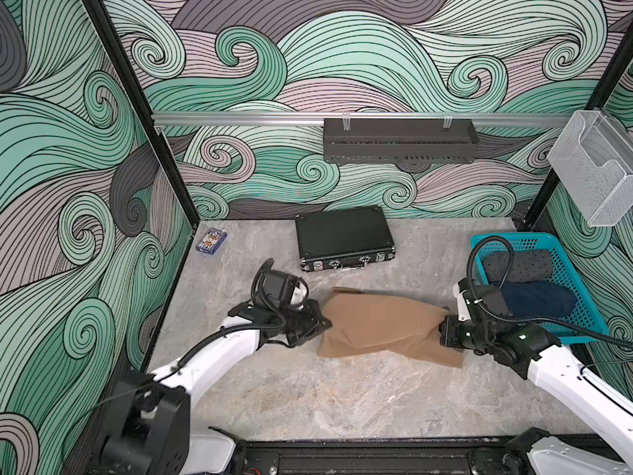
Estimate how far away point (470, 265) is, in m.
0.636
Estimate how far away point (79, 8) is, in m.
0.749
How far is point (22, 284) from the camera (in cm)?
61.3
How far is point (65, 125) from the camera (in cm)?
70.5
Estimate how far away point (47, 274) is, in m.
0.668
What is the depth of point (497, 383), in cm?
87.8
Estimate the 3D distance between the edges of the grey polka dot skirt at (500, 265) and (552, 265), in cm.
15.1
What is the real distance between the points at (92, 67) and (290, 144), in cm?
49.0
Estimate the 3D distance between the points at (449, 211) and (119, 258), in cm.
102.0
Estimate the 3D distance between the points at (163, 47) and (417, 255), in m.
0.887
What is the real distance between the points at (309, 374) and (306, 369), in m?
0.017
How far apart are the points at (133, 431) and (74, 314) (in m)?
0.434
